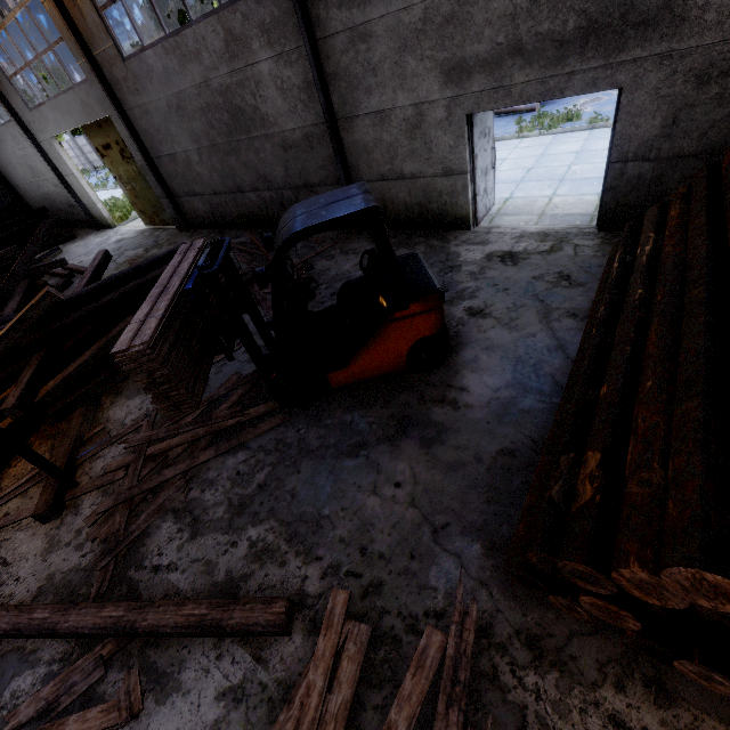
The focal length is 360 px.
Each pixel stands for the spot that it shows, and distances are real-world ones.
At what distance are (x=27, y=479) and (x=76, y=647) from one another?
3.12 m

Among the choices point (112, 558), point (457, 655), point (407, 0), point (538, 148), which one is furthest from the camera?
point (538, 148)

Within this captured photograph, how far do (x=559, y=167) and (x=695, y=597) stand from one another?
10.8 m

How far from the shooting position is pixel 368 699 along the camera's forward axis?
277 centimetres

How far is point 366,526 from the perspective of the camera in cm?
376

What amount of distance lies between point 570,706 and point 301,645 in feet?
6.73

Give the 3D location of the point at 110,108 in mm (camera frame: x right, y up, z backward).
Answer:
(-8212, 8249, -11758)

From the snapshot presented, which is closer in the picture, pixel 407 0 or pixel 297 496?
pixel 297 496

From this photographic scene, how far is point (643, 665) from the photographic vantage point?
2.54 m

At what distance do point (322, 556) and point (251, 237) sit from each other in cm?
983

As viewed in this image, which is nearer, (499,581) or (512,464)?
(499,581)

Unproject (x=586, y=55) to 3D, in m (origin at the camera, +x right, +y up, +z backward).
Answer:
(3.23, 4.51, -5.31)

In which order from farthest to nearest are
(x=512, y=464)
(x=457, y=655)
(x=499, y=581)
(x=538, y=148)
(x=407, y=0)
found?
(x=538, y=148) > (x=407, y=0) > (x=512, y=464) > (x=499, y=581) > (x=457, y=655)

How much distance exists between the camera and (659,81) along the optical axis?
5.11 metres

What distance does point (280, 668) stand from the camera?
10.0 feet

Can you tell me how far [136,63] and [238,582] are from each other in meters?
13.1

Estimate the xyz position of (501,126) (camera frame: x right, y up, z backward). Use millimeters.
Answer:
(5289, 9273, -14164)

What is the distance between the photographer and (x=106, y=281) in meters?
7.32

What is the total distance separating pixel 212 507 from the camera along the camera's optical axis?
4.40 m

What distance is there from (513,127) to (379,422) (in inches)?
557

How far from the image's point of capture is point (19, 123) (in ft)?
49.8

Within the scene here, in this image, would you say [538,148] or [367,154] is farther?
[538,148]

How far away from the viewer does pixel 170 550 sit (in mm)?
4113
